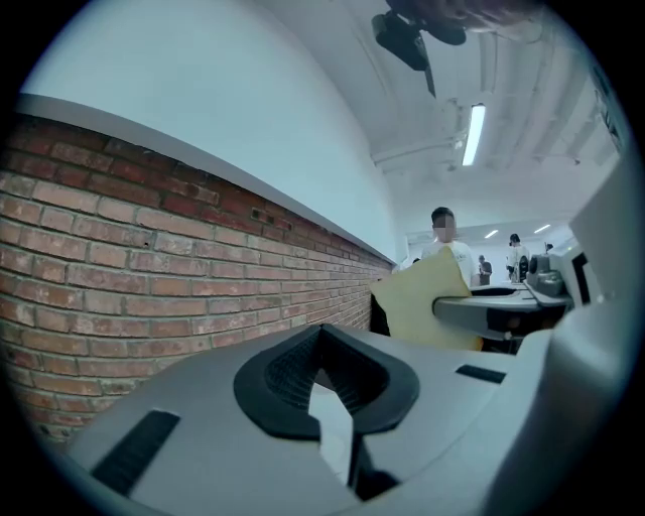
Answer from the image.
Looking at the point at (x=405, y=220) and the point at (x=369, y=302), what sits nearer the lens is the point at (x=369, y=302).
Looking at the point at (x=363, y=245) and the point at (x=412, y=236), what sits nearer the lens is the point at (x=363, y=245).
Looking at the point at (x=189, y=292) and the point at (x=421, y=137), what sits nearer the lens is the point at (x=189, y=292).
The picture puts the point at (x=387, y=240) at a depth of 208 cm.
